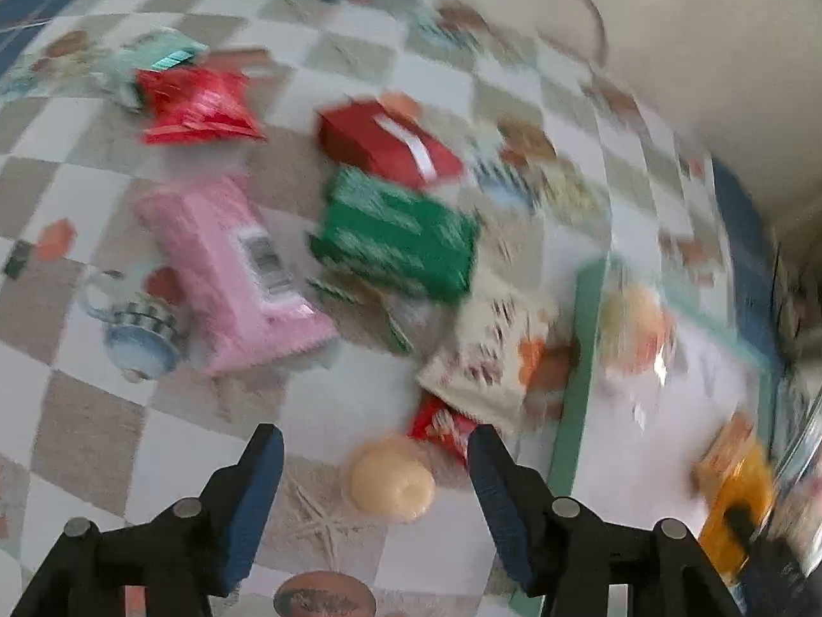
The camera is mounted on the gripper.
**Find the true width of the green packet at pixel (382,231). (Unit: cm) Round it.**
5 centimeters

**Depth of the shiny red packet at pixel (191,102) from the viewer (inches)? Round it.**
7 inches

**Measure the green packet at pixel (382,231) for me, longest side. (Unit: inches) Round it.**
3 inches

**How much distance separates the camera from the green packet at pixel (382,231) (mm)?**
166 millimeters

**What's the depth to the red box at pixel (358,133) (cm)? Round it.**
19 centimeters

